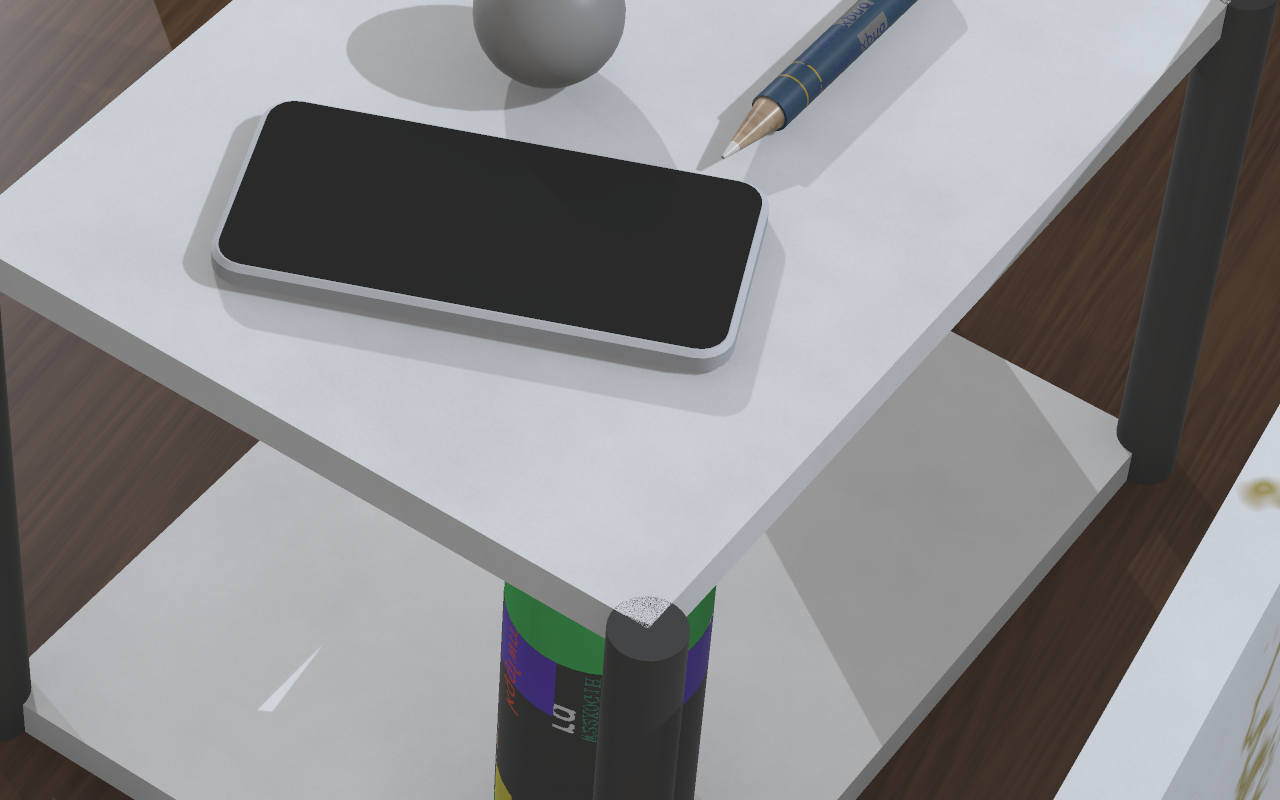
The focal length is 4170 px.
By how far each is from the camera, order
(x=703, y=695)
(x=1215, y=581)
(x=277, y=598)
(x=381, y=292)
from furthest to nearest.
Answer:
(x=277, y=598), (x=703, y=695), (x=381, y=292), (x=1215, y=581)

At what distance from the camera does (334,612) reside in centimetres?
129.3

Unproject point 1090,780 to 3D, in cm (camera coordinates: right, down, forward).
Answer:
(9.6, 8.1, 88.5)

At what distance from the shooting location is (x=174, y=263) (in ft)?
3.672

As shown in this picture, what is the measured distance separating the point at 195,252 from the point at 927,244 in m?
0.199

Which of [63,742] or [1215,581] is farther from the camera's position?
[63,742]

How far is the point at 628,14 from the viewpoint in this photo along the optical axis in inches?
47.15

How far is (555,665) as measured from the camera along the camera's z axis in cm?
114.9

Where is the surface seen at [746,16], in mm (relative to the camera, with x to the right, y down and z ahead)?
(31, -110, 1200)

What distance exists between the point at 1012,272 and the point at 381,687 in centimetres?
29.1

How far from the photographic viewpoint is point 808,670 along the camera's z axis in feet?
4.225

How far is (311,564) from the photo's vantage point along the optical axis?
1.306m

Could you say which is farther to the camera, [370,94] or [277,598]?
[277,598]

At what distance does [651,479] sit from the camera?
107.6cm

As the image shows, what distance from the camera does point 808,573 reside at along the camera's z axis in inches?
51.76

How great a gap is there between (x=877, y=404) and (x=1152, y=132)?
1.310ft

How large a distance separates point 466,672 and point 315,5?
0.717ft

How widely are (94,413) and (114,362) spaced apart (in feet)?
0.077

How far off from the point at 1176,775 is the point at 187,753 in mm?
441

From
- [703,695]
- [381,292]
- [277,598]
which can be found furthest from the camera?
[277,598]

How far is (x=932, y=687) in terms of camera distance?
128.6 centimetres

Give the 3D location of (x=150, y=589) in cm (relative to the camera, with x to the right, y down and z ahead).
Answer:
(-15.2, 5.9, 129.5)

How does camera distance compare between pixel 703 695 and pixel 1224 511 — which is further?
pixel 703 695
